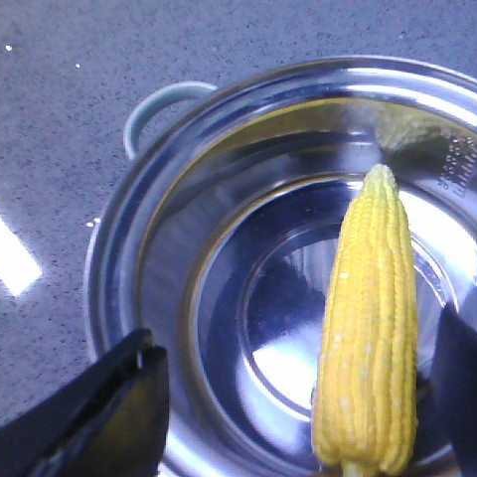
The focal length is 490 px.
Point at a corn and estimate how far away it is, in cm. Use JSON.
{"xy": [364, 412], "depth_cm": 18.9}
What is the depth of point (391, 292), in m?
0.219
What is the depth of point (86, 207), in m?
0.411
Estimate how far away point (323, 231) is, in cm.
34.2
